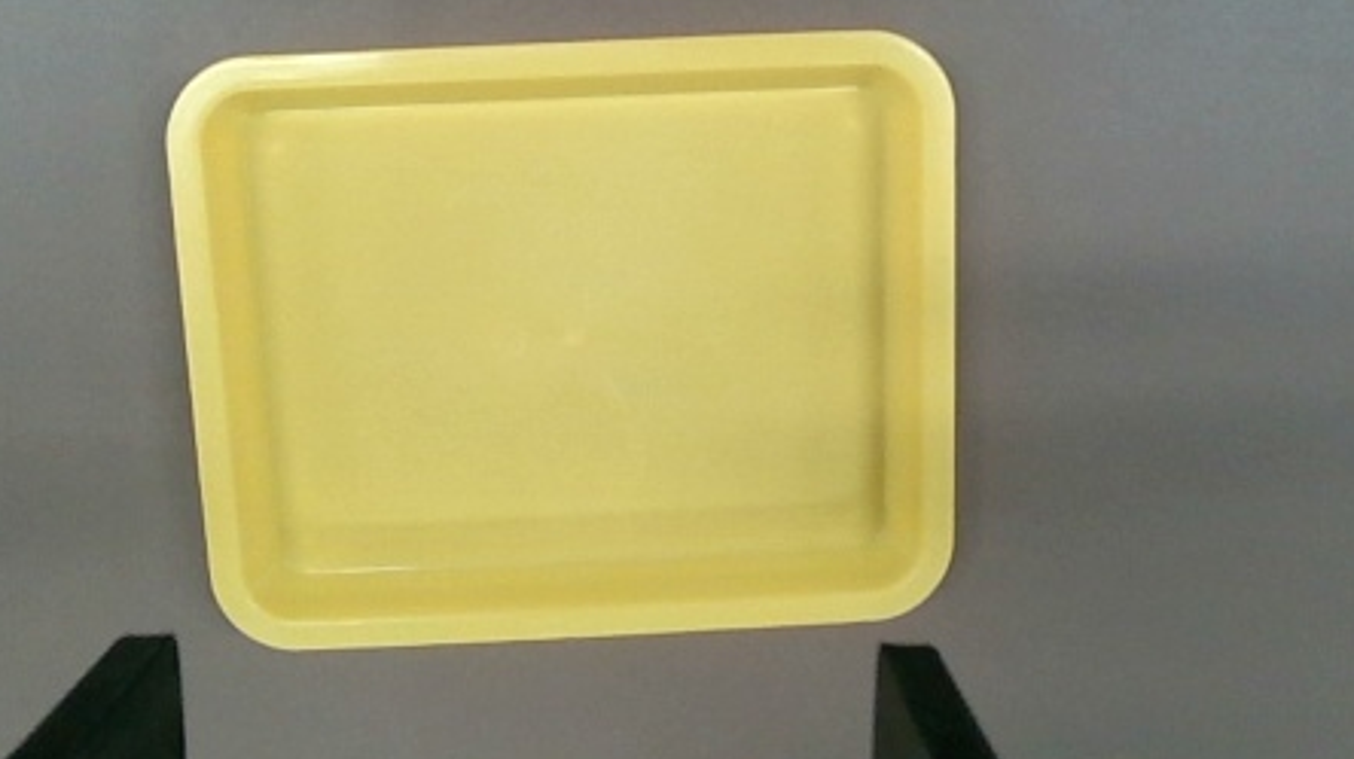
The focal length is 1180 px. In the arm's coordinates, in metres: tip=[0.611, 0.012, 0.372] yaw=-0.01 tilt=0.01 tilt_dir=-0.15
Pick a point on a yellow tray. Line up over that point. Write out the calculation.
Yellow tray: pixel (568, 330)
Spot straight below the gripper: (579, 278)
Error right in the picture ≈ -0.006 m
Error up in the picture ≈ -0.024 m
Picture right, in the arm's axes = (cos(yaw), sin(yaw)) = (cos(-0.01), sin(-0.01)) = (1.000, -0.010)
Picture up, in the arm's axes = (-sin(yaw), cos(yaw)) = (0.010, 1.000)
Move = error right * picture right + error up * picture up = -0.006 * (1.000, -0.010) + (-0.024) * (0.010, 1.000) = (-0.006, -0.024) m
Goal = tip + move = (0.611, 0.012) + (-0.006, -0.024) = (0.605, -0.012) m
Distance to move = sqrt((-0.006)^2 + (-0.024)^2) = 0.025 m
Lined up to begin with (within 0.02 m)? 0.025 >= 0.02, so no
